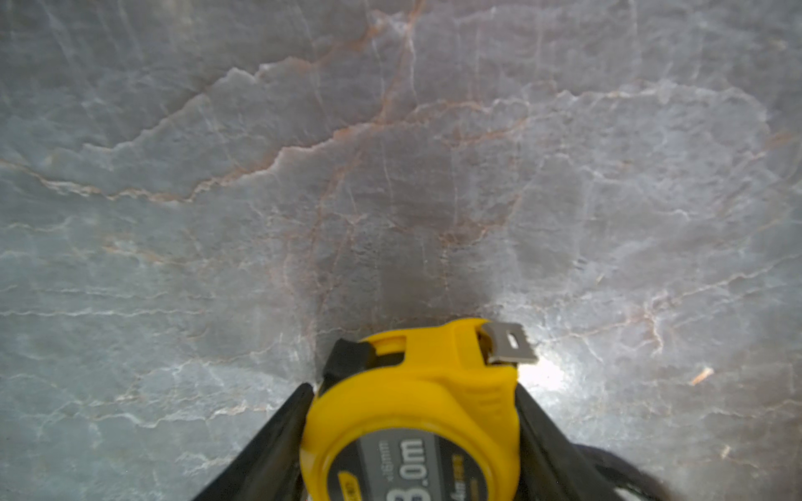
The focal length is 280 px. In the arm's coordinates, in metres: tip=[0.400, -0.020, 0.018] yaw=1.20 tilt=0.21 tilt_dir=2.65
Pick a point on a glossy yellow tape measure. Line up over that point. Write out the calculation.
Glossy yellow tape measure: at (412, 416)
Going straight down, the gripper lands at: (405, 401)
Error right in the picture ≈ 0.000 m
Error up in the picture ≈ 0.022 m, after correcting for the viewing angle (in raw pixels, the point is below the landing spot)
Picture right, in the arm's axes = (cos(yaw), sin(yaw)) = (cos(1.20), sin(1.20)) = (0.362, 0.932)
Picture up, in the arm's axes = (-sin(yaw), cos(yaw)) = (-0.932, 0.362)
Move = error right × picture right + error up × picture up = 0.000 × (0.362, 0.932) + 0.022 × (-0.932, 0.362) = (-0.021, 0.008) m
Goal = tip + move = (0.400, -0.020) + (-0.021, 0.008) = (0.379, -0.012) m
Distance to move = √((-0.021)² + 0.008²) = 0.022 m
Lined up to begin with (within 0.02 m)? 0.022 ≥ 0.02, so no
